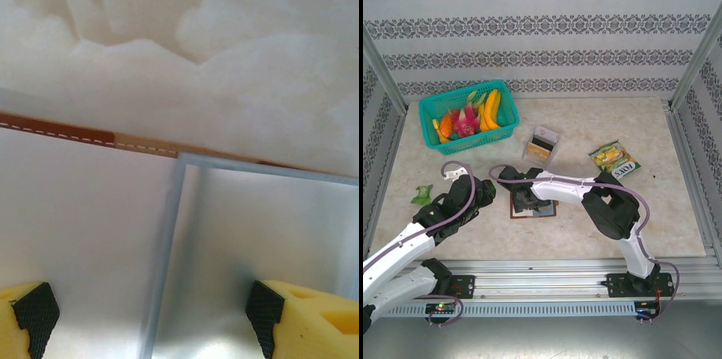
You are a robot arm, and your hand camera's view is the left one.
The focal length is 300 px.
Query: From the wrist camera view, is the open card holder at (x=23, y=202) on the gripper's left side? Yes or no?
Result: Yes.
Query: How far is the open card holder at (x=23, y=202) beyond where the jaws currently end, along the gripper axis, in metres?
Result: Measured along the approach axis, the fingertips are short of the open card holder at (x=23, y=202) by 0.008 m.
